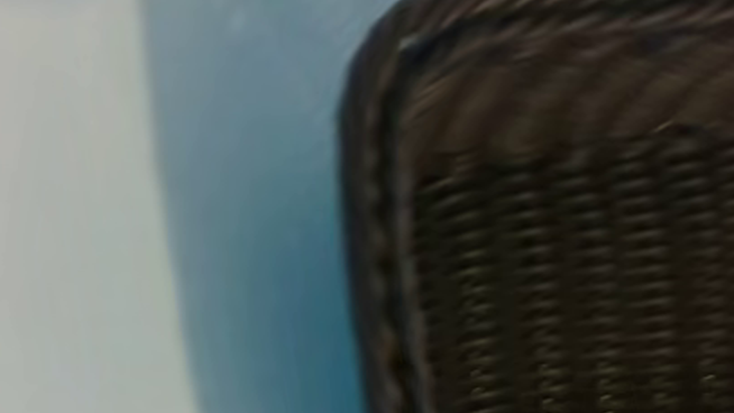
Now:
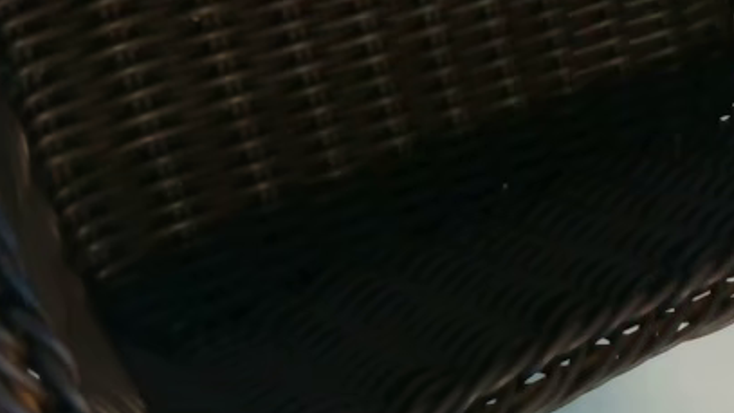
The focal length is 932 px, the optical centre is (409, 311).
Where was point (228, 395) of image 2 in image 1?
out of view
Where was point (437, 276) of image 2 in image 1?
out of view
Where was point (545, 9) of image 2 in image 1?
out of view
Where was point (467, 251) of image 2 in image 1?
out of view
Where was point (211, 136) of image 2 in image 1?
out of view
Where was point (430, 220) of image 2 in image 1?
out of view
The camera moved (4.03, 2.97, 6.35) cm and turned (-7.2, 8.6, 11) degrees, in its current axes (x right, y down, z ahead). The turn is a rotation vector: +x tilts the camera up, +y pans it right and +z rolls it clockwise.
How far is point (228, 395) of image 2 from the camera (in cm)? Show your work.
Same point in image 1: out of view, so can't triangulate
Depth ≈ 17.7 cm
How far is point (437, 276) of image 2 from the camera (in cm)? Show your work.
Same point in image 1: out of view, so can't triangulate
Depth ≈ 20.4 cm
